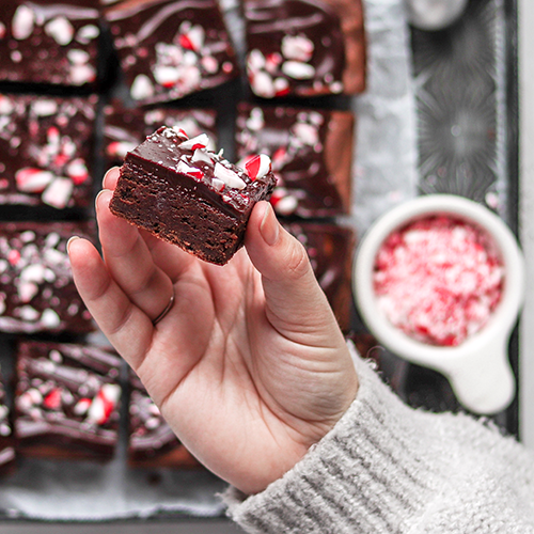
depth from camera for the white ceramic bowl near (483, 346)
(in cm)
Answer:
Approximately 38.0 cm.
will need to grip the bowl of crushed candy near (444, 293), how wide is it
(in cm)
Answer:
Just about 8.2 cm.
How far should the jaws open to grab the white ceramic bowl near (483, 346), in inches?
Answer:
Probably around 3.0 in.
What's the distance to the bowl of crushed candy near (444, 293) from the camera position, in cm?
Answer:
Maybe 39.0 cm.
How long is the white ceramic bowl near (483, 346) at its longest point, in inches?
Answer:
Estimated 4.3 in.
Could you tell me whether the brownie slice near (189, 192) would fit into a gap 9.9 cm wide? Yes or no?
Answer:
Yes
